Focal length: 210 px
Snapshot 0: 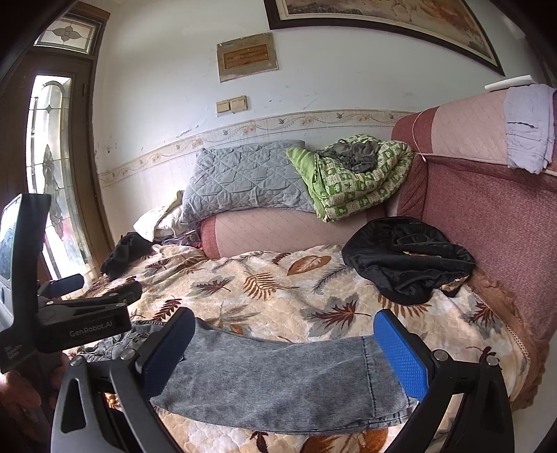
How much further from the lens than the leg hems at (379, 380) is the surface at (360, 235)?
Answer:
~465 mm
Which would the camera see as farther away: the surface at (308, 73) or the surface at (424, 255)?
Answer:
the surface at (308, 73)
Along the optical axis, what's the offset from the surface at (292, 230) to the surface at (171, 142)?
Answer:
~187 mm
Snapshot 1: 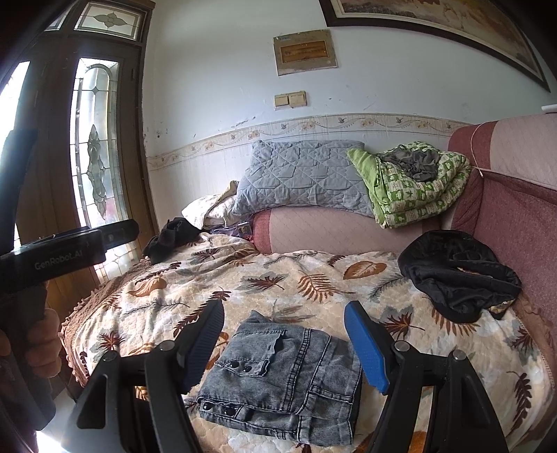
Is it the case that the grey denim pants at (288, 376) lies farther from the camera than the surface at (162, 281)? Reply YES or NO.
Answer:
NO
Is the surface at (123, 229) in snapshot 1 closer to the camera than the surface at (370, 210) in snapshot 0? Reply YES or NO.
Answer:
YES
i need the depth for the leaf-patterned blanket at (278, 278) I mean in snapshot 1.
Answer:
~664 mm
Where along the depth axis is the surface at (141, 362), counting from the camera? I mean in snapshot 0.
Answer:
~64 mm
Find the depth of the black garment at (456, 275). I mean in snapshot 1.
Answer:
~422 mm
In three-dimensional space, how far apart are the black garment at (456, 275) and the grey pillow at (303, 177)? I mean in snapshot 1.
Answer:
~646 mm
